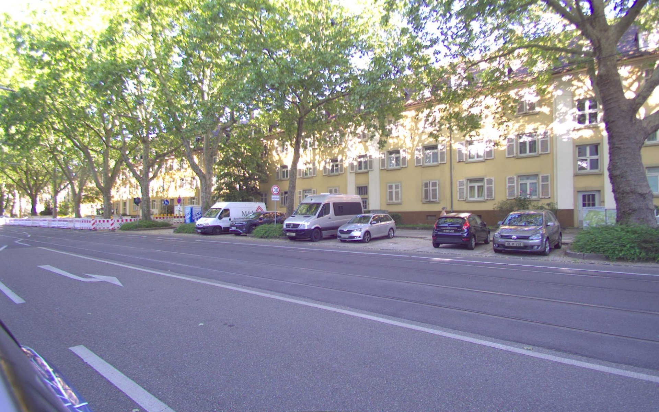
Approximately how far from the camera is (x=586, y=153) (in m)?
26.8

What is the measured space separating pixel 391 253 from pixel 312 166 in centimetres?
2454

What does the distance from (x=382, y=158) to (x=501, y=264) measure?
2228 centimetres

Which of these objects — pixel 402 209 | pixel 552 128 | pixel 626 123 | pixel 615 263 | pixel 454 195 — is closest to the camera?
pixel 615 263

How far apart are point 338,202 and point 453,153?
12242 mm

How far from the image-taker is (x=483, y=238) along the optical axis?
1496 cm

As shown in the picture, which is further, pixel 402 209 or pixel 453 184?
pixel 402 209

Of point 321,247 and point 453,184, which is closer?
point 321,247

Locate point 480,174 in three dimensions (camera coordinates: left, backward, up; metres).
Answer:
(-11.75, -25.73, 2.24)

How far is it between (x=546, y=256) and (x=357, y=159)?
22.3m

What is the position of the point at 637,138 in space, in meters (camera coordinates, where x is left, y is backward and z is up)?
(-10.60, -11.58, 2.18)

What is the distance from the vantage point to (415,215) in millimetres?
28871

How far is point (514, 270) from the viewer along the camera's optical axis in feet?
26.8

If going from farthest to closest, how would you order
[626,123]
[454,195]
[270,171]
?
[270,171] → [454,195] → [626,123]

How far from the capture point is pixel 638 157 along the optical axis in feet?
37.8

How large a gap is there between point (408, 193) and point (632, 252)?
1918cm

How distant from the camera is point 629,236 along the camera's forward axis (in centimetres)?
1091

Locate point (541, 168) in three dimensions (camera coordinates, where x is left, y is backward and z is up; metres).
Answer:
(-14.76, -23.34, 2.39)

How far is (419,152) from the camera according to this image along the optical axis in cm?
2873

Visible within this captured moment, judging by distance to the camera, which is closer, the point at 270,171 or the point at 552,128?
the point at 552,128

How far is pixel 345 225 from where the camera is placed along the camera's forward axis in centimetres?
1824

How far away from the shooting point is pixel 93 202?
2632 inches

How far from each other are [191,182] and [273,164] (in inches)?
676
